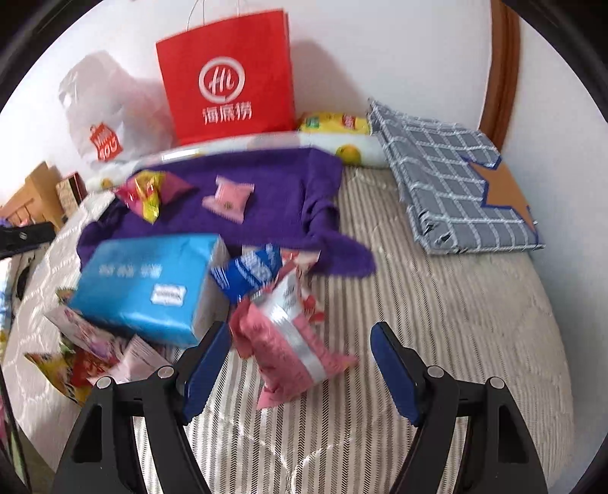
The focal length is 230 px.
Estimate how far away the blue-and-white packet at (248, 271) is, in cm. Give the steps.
True size ≈ 5.0 cm
Opposite edges: (220, 289), (280, 251)
Size in pixels = √((280 - 220)² + (289 - 251)²) = 71 px
Depth = focal length · true size / size in pixels = 230 · 5.0 / 71 = 16.2 cm
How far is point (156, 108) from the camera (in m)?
0.34
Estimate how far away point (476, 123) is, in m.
0.37
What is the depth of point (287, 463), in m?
0.12
